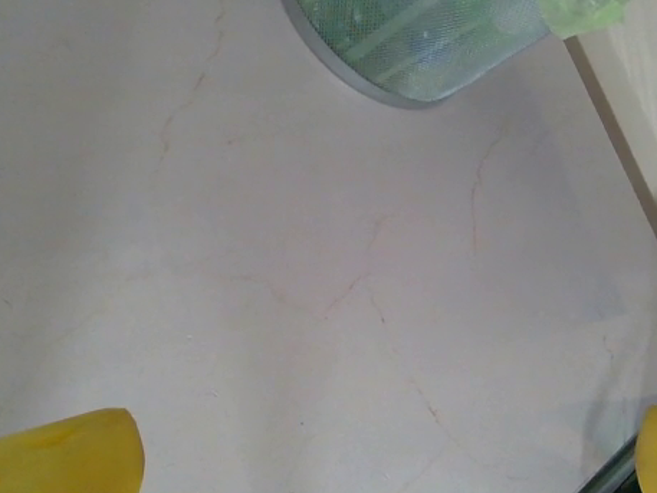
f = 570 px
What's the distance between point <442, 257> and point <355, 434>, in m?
0.161
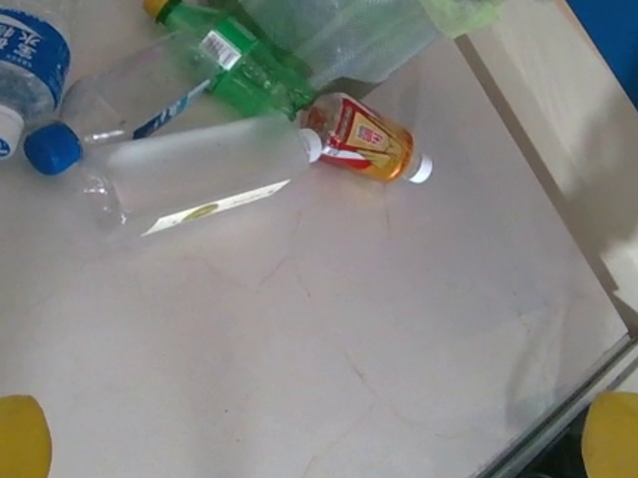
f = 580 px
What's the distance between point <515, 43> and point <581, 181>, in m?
0.218
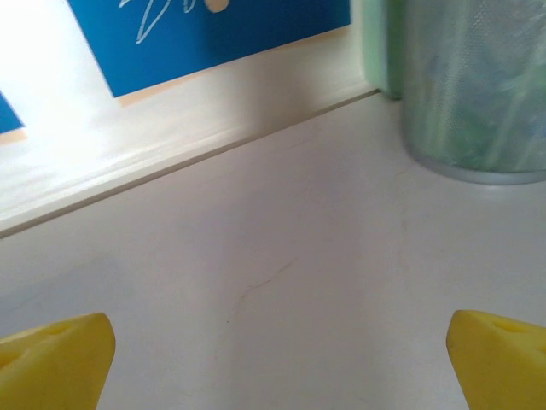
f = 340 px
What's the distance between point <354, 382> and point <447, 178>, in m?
0.277
